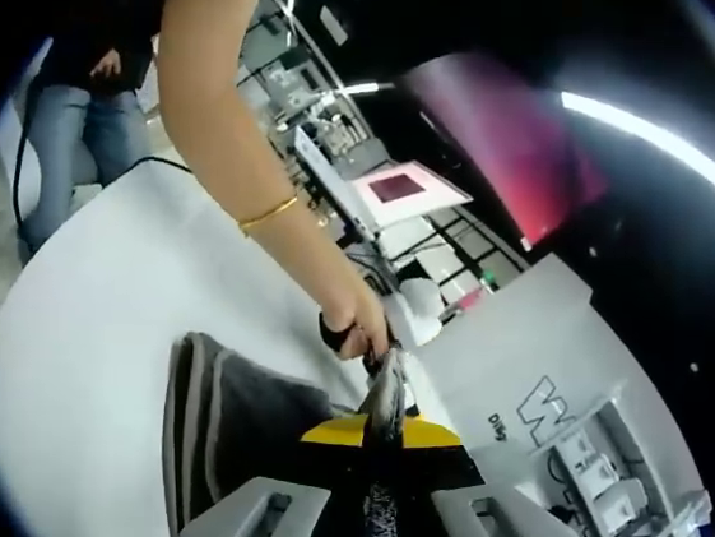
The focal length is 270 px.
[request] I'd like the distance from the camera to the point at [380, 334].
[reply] Roughly 0.29 m.
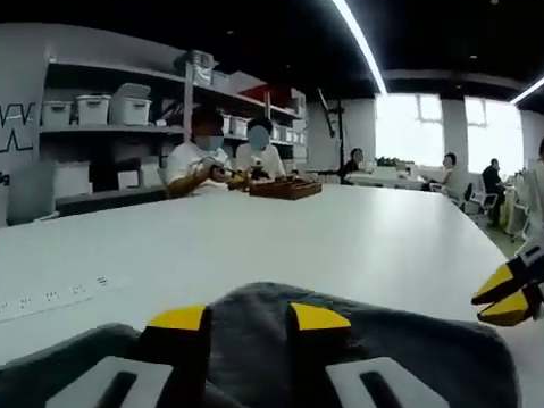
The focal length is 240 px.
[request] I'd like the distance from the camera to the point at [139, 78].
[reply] Roughly 1.88 m.
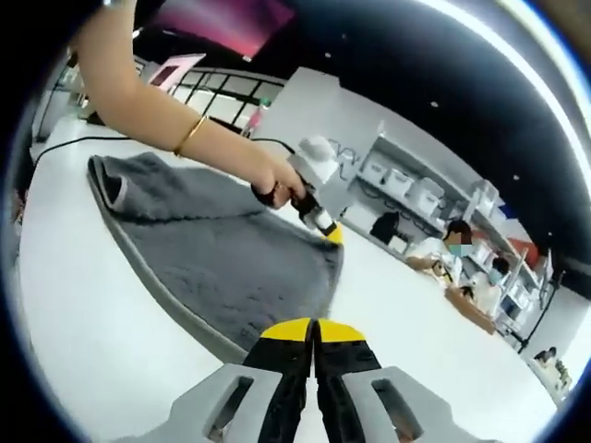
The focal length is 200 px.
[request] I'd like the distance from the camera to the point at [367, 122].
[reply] Roughly 2.18 m.
